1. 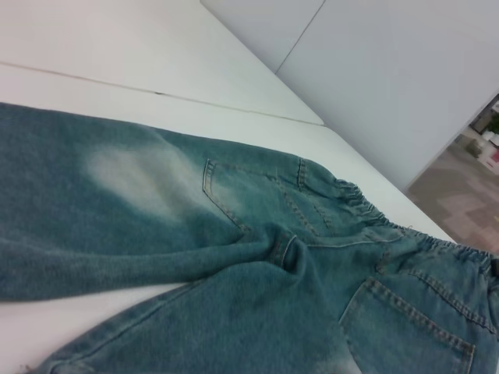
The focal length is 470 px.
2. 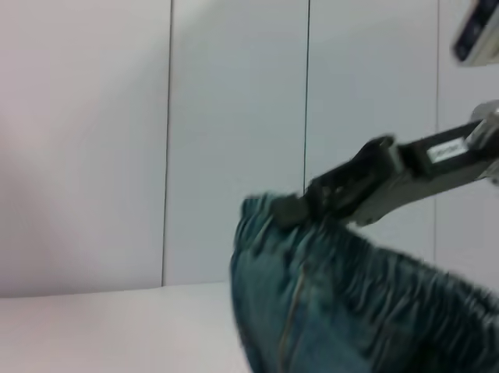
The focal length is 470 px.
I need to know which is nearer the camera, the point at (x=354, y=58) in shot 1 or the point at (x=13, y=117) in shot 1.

the point at (x=13, y=117) in shot 1

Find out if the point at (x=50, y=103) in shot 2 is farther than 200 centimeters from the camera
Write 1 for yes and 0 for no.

0

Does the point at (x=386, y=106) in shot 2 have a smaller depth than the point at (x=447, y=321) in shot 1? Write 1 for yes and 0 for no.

0

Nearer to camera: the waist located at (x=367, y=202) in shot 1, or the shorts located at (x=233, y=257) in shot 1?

the shorts

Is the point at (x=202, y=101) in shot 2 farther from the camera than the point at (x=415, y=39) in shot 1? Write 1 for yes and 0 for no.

1

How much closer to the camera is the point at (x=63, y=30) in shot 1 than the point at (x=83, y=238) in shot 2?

45.6 centimeters

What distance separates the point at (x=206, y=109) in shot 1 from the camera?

63.7 centimeters

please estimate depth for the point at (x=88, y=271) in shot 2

102.2 centimeters

